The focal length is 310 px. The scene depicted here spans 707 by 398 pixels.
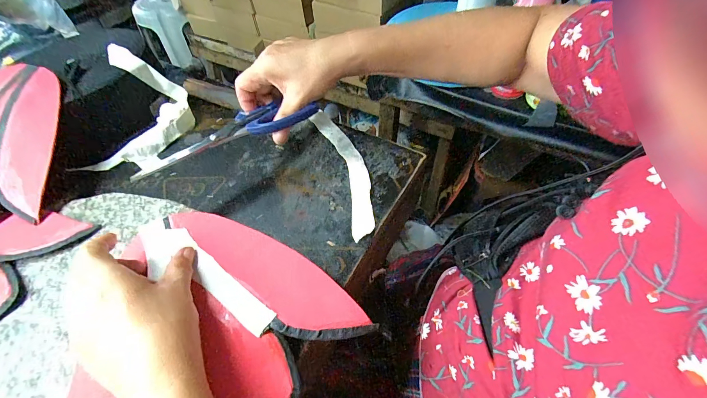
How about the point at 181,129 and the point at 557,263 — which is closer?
the point at 557,263

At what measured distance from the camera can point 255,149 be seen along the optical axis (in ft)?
1.303

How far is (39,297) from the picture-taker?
276 millimetres

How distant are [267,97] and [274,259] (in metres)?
0.188

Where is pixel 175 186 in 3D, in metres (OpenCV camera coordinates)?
(-0.215, -0.015, 0.374)

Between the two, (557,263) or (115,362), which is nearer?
(115,362)

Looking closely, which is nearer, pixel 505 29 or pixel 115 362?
pixel 115 362

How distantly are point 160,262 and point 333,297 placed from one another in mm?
163

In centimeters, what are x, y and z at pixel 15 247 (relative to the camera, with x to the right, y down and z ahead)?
(-32.9, 4.7, 30.1)

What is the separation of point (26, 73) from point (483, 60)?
56.5 centimetres

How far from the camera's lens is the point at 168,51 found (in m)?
1.360

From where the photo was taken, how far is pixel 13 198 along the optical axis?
1.070 ft

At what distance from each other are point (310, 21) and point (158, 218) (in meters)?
0.776

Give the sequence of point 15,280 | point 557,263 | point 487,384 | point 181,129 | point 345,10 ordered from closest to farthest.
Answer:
point 557,263 < point 487,384 < point 15,280 < point 181,129 < point 345,10

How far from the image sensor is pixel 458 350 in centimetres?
28.7

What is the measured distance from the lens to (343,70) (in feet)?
1.030

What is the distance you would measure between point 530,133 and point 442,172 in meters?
0.496

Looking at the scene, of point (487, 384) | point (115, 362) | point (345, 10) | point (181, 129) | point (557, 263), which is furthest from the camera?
point (345, 10)

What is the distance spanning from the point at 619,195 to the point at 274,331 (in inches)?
10.37

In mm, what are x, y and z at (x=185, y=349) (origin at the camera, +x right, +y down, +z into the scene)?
(-109, 98, 201)

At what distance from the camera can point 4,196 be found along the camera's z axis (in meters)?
0.327

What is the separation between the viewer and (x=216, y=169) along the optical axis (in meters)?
0.382

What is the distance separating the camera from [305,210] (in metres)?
0.336
